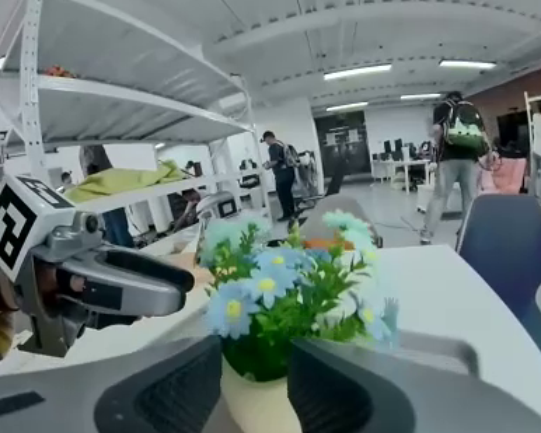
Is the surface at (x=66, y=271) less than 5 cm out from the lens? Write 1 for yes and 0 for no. 0
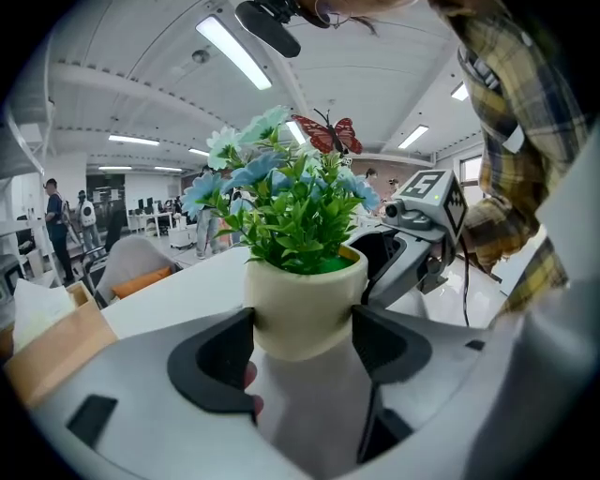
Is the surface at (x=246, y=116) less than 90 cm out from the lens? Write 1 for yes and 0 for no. 0
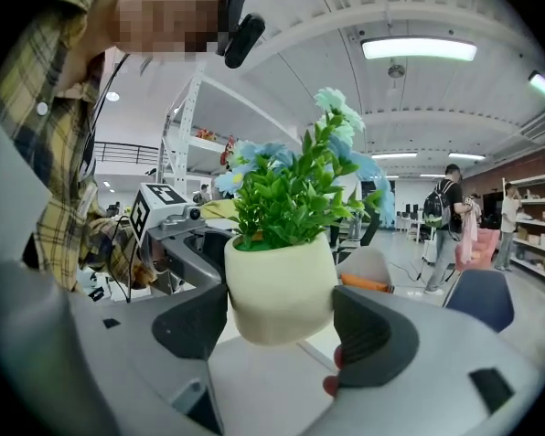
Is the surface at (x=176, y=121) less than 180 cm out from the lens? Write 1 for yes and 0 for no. 1
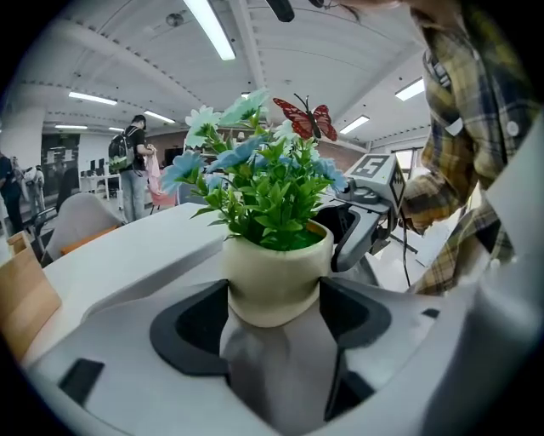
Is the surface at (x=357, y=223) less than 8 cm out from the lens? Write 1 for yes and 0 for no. 0
